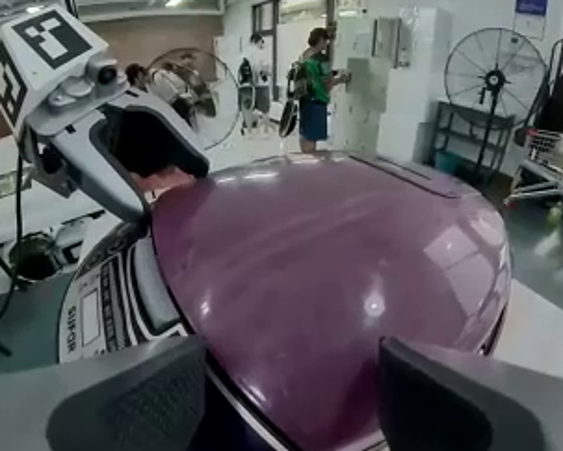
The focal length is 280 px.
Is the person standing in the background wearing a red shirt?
No, the shirt is green.

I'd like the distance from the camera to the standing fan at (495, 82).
1.7 metres

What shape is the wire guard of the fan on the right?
Round.

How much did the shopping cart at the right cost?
The photo doesn't show what the cart cost, so I can't tell.

